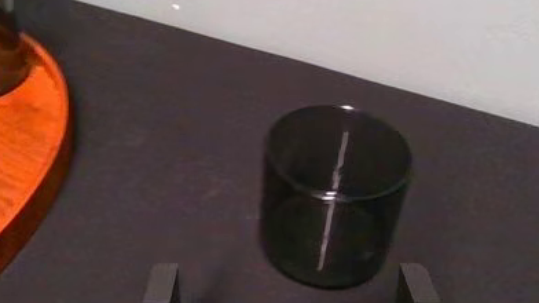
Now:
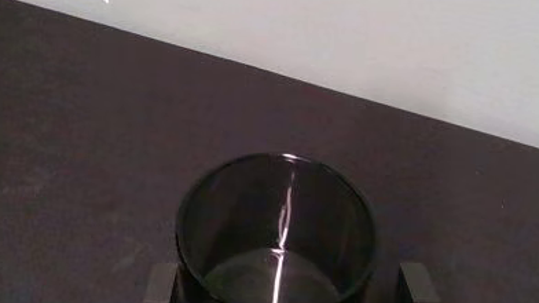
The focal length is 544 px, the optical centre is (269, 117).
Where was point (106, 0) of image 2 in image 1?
[176, 7]
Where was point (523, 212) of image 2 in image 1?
[527, 173]
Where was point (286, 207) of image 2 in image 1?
[341, 151]
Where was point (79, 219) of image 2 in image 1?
[173, 164]
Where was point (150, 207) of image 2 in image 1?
[228, 157]
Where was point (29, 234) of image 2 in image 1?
[135, 173]
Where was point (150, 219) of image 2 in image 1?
[229, 166]
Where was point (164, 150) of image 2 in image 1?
[234, 119]
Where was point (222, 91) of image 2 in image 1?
[277, 79]
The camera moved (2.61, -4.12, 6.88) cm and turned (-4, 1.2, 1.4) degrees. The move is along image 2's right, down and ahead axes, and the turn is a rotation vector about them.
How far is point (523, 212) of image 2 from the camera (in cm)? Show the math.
Same point in image 1: (527, 173)
Lens distortion: small
With the camera's turn undone = (527, 173) rotated by (4, -1.2, -1.4) degrees = (513, 128)
Parallax in y = 128 - 212 = -84 px
Pixels from centre = 128 - 117 = 11 px
Depth = (focal length * move down - pixels from centre * move ahead) / parallax = (544 * (-4.12) - 11 * 6.88) / (-84) = (-2241.28 - 75.68) / (-84) = -2316.96 / (-84) = 27.6 cm
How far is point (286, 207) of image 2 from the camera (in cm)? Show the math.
Same point in image 1: (341, 151)
Lens distortion: small
With the camera's turn undone = (341, 151) rotated by (4, -1.2, -1.4) degrees = (330, 111)
Parallax in y = 111 - 207 = -96 px
Pixels from centre = 111 - 117 = -6 px
Depth = (focal length * move down - pixels from centre * move ahead) / parallax = (544 * (-4.12) - (-6) * 6.88) / (-96) = (-2241.28 - (-41.28)) / (-96) = -2200 / (-96) = 22.9 cm
